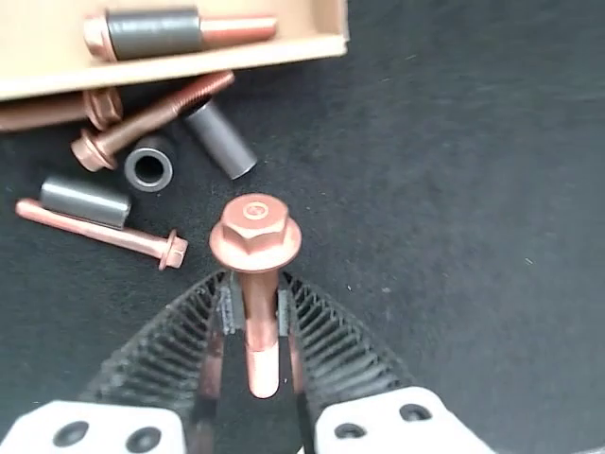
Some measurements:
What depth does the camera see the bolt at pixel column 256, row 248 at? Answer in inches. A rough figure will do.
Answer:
4 in.
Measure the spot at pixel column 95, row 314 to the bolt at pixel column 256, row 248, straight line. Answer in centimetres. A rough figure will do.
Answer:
16 cm.
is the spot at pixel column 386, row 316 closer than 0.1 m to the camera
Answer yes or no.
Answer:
No.
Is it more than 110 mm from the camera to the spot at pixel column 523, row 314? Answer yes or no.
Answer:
Yes.
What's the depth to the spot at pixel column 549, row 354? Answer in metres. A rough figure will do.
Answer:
0.26 m.
